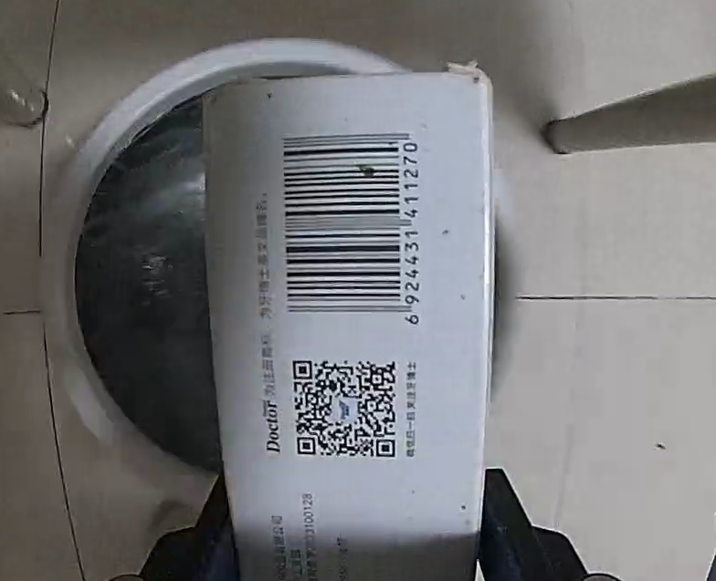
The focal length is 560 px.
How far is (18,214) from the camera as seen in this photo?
0.51m

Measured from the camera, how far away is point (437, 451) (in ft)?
0.28

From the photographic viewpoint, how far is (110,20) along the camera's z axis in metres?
0.52

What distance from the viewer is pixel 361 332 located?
8.6 cm

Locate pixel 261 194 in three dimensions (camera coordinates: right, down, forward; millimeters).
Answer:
(-15, -15, 85)

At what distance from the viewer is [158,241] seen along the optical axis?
13.61 inches

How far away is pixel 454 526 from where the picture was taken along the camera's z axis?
0.09m

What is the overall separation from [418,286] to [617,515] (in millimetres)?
850

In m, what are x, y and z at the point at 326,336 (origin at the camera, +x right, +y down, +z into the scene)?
(-0.005, 0.007, 0.086)

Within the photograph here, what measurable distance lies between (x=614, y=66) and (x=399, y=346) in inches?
30.29

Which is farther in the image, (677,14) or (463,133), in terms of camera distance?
(677,14)

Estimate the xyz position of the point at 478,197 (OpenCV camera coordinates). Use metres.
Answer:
(0.018, -0.014, 0.082)

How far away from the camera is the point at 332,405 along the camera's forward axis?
8.6cm

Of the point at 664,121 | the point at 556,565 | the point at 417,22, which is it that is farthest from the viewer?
the point at 417,22

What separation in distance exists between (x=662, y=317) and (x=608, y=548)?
37.3 centimetres

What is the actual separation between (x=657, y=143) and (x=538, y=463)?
1.429 ft

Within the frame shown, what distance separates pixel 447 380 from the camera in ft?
0.28

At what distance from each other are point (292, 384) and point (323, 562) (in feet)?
0.11

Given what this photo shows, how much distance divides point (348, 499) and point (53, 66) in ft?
1.97

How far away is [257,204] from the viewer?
0.09 metres

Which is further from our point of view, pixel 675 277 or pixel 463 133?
pixel 675 277

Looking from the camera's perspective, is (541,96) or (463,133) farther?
(541,96)

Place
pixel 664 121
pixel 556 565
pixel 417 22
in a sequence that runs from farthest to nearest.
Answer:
pixel 417 22 > pixel 664 121 > pixel 556 565
